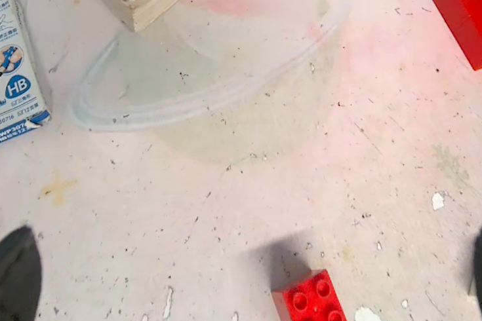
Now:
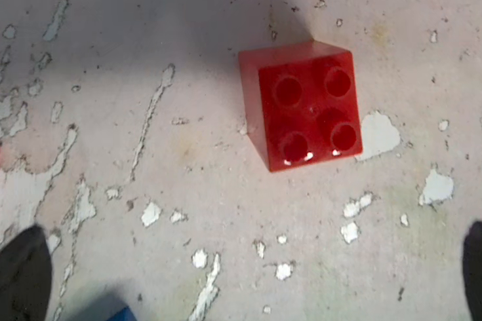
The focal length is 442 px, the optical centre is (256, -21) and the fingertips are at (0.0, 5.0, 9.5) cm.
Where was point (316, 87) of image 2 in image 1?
[314, 294]
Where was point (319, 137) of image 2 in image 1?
out of view
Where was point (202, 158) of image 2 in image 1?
out of view
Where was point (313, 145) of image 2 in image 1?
out of view
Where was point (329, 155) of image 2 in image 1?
out of view
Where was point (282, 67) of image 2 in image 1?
[294, 290]
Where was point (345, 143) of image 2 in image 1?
out of view
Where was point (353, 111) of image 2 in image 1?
[337, 302]
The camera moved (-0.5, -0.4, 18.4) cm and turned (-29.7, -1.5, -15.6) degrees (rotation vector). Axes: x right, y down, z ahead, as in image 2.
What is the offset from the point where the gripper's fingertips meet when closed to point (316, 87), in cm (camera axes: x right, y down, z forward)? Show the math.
Match in image 1: (314, 294)
Lens distortion: small, but non-square pixels can throw off triangulation
Depth by eye ~ 13.9 cm
Right of the camera ~ 1.9 cm
Down from the camera ~ 3.2 cm
From the fingertips = (right, down, depth) - fingertips = (1.9, 3.2, 13.9) - (0.0, 5.0, 9.5) = (1.9, -1.8, 4.4) cm
Would closing now pinch that exact spot? no
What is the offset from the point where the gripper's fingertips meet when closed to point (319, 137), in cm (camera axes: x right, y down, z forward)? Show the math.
Match in image 1: out of view, so can't triangulate
Depth by eye ~ 13.9 cm
Right of the camera ~ 2.0 cm
Down from the camera ~ 4.6 cm
From the fingertips = (right, down, depth) - fingertips = (2.0, 4.6, 13.9) - (0.0, 5.0, 9.5) = (2.0, -0.4, 4.4) cm
Would closing now pinch that exact spot? no
